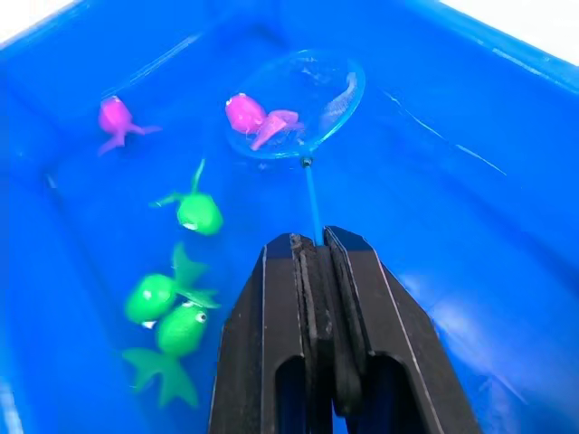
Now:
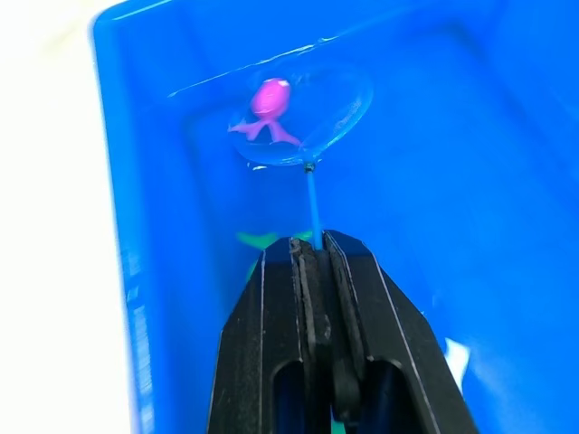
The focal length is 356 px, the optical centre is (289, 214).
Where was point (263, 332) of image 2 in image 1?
on the gripper
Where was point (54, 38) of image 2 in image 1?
out of view
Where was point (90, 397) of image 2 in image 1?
out of view
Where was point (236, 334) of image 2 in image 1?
on the gripper
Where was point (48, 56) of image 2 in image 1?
out of view
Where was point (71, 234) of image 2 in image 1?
out of view
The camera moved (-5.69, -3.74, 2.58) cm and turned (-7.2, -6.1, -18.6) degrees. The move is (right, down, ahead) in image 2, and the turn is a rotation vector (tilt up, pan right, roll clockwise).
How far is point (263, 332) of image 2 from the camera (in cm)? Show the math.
In image 1: it moves with the camera, so can't triangulate
Estimated depth ≈ 5.9 cm
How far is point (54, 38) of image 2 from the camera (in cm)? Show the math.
In image 1: out of view, so can't triangulate
Estimated depth ≈ 27.3 cm
